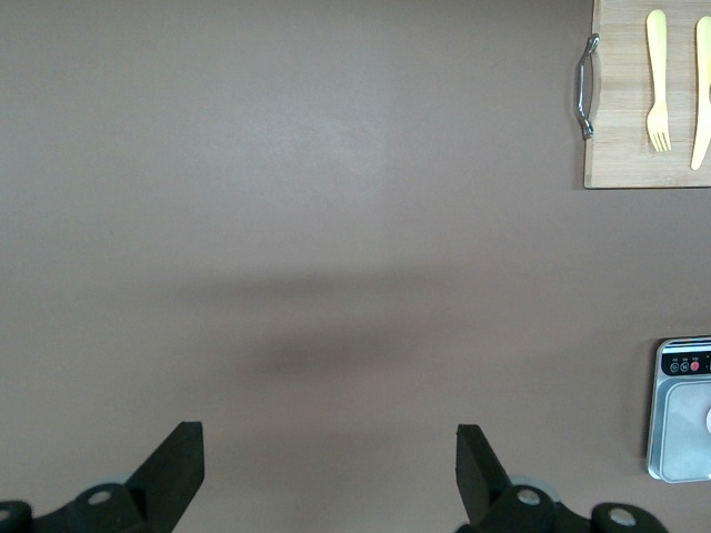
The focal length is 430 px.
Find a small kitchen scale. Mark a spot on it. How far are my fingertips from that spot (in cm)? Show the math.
Where the fingertips would meet: at (331, 434), depth ≈ 16.4 cm
Small kitchen scale: at (680, 424), depth ≈ 56.6 cm
Ahead = object depth - fingertip depth = 56.6 - 16.4 = 40.2 cm
Right of the fingertips ≈ 43.7 cm
Down from the fingertips ≈ 14.1 cm
Total distance = √(ahead² + right² + down²) = √(40.2² + 43.7² + 14.1²) = 61.0 cm
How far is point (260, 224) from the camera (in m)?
0.50
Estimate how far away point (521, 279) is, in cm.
54.3
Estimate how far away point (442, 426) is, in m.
0.56
